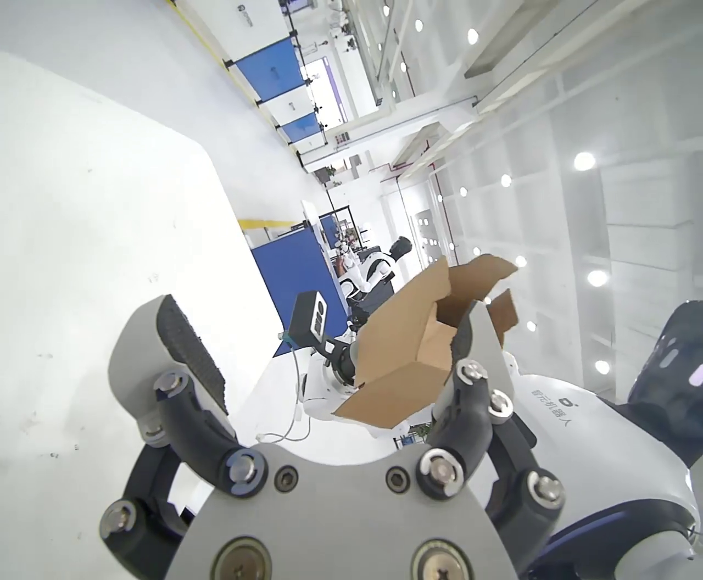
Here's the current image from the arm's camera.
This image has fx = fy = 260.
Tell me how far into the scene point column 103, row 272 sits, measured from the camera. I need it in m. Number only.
0.32

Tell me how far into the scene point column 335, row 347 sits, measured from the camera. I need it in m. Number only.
0.39

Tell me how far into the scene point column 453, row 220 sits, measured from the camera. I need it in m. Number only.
7.58

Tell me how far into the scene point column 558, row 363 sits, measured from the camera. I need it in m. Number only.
5.34

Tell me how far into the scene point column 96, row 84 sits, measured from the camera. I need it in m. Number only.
1.27

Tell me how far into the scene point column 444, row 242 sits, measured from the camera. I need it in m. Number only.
7.67

